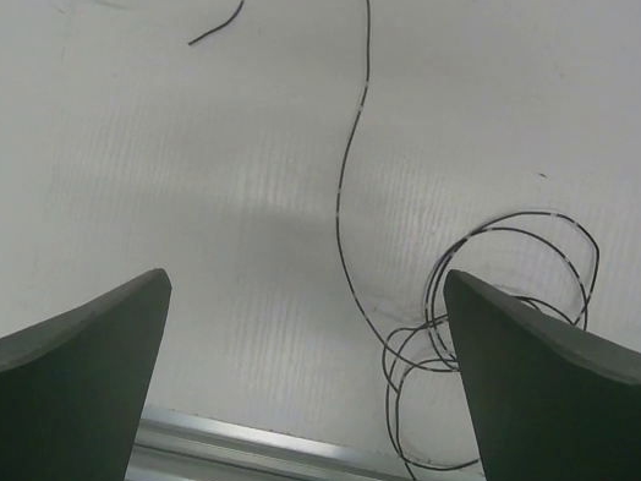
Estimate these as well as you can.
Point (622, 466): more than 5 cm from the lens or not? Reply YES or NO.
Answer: YES
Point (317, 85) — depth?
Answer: 26.9 cm
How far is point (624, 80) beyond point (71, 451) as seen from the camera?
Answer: 17.6 cm
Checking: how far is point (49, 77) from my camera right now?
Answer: 27.2 cm
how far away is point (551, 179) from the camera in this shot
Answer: 27.3 cm
